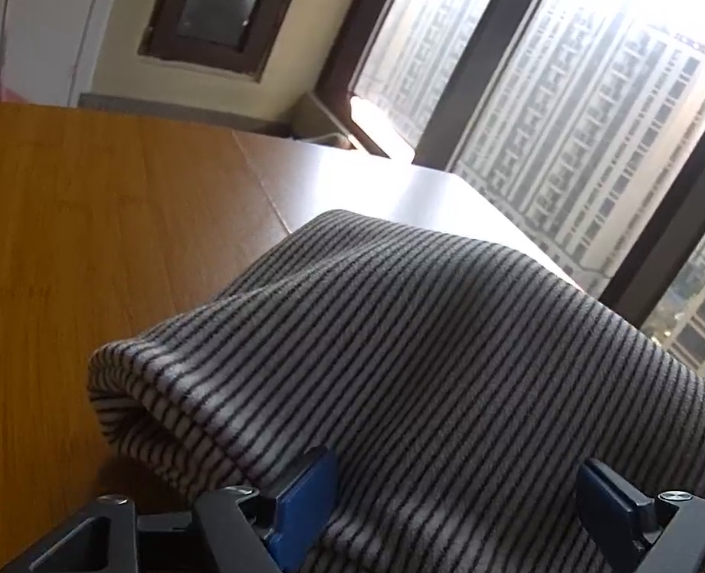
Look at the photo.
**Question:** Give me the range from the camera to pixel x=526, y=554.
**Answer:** 128 millimetres

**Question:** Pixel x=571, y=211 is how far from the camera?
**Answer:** 1199 millimetres

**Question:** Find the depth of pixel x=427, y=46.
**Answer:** 1716 millimetres

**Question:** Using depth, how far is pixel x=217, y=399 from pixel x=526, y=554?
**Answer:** 88 millimetres

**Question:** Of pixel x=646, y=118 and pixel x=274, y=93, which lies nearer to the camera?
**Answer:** pixel x=646, y=118

